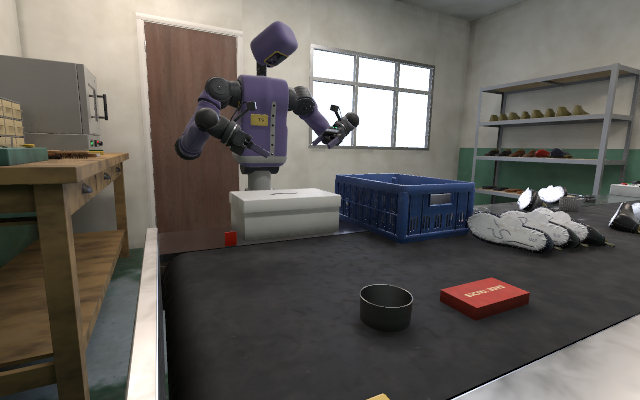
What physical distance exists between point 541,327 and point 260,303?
45.5cm

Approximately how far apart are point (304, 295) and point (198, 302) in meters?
0.187

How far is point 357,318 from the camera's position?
20.55 inches

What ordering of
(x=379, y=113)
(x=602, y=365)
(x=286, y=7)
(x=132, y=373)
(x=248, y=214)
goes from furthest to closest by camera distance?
1. (x=379, y=113)
2. (x=286, y=7)
3. (x=248, y=214)
4. (x=602, y=365)
5. (x=132, y=373)

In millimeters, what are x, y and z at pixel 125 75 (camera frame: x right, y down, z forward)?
(-1662, -1064, 2762)

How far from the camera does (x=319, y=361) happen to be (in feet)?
1.360

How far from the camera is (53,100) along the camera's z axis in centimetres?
205.1

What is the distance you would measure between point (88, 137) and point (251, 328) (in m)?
2.300

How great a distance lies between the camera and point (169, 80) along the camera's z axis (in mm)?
2917

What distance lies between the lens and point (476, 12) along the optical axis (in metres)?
4.118

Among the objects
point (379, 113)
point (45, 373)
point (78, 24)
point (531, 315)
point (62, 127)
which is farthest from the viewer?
point (379, 113)

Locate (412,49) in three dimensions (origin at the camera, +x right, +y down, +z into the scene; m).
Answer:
(1.158, -1.883, 4.044)

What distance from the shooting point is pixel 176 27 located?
9.448ft

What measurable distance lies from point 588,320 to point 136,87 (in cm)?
327.5

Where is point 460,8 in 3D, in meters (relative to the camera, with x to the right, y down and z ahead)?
(1.744, -2.377, 4.012)

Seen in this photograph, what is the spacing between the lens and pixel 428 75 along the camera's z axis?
4.274m

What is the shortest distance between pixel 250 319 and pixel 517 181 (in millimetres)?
4276

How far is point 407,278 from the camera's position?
27.13 inches

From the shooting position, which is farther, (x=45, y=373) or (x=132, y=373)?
(x=45, y=373)

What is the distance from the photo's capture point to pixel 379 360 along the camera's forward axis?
0.419 metres

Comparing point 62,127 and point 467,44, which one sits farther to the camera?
point 467,44

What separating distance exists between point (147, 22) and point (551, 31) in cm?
408.9

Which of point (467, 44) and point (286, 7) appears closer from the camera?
point (286, 7)
